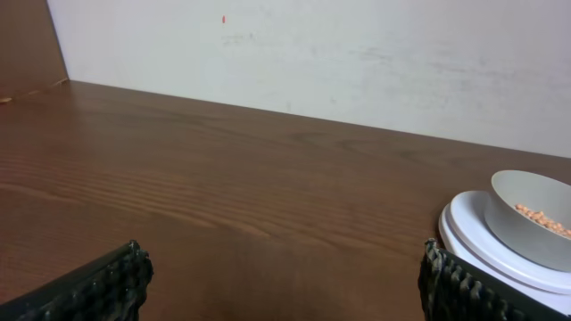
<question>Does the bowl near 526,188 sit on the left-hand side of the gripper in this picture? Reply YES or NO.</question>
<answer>NO</answer>
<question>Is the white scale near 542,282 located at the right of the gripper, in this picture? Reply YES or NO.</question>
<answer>YES</answer>
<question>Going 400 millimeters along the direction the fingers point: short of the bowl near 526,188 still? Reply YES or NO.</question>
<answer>NO</answer>
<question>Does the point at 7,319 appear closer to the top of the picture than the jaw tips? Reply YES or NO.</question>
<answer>NO.</answer>
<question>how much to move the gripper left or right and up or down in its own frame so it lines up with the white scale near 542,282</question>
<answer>It's 23.3 centimeters to the right and 14.2 centimeters down.</answer>
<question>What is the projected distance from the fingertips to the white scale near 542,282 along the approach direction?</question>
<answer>11.6 centimeters or so.</answer>
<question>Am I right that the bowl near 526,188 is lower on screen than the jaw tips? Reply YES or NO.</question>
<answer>NO.</answer>
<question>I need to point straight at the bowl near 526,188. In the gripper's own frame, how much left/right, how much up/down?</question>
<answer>To center the bowl near 526,188 on the tool axis, the gripper moves 28.1 centimeters to the right and 10.5 centimeters down.</answer>
